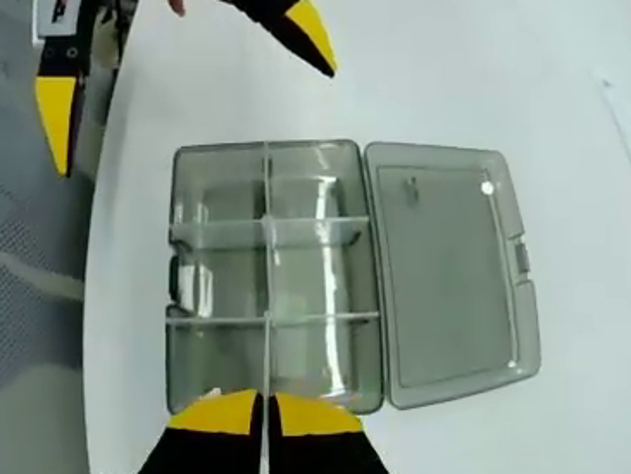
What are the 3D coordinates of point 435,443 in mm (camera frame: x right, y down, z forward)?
(87, 140, 212)

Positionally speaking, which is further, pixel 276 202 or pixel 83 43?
pixel 276 202

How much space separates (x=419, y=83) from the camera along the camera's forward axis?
29.6 cm

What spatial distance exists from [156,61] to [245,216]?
0.591 feet

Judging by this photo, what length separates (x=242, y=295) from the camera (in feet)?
0.754

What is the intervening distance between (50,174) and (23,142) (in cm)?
3.8

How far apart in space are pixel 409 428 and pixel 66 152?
255mm

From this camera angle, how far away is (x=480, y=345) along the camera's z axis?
21.0 cm

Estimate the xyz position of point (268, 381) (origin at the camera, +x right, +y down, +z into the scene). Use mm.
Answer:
(-27, 90, 212)

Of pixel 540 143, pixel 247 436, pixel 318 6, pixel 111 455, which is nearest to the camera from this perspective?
pixel 247 436

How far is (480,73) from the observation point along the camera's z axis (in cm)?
31.0

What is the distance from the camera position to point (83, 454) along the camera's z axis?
199mm

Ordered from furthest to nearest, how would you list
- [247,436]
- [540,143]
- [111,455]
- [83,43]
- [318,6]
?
[318,6] → [540,143] → [111,455] → [83,43] → [247,436]

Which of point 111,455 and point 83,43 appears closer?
point 83,43

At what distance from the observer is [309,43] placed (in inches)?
7.22

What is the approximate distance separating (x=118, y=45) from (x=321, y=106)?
216mm

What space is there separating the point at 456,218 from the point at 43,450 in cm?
33.1

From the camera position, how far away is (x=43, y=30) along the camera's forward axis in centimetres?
11.4

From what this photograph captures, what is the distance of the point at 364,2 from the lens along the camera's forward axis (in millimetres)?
326

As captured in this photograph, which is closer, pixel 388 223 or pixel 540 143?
pixel 388 223

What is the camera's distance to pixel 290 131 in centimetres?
26.9

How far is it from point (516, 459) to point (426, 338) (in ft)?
0.466

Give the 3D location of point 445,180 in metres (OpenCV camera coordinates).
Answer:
(0.091, -0.038, 0.239)
